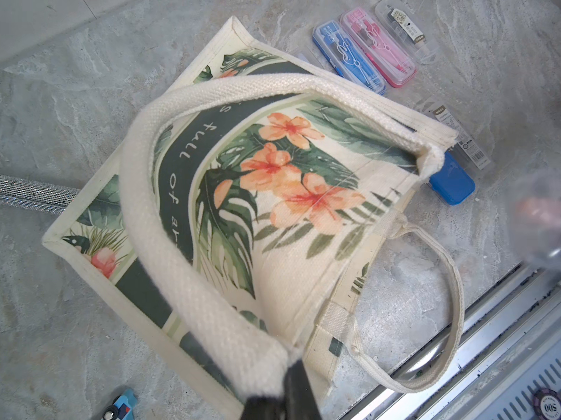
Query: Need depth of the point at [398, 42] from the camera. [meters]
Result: 0.419 m
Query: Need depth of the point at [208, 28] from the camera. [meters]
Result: 0.422 m
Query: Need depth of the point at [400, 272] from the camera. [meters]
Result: 0.335 m
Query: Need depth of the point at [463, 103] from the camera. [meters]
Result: 0.407 m
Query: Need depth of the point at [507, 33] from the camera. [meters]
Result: 0.448 m
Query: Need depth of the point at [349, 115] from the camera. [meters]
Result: 0.162 m
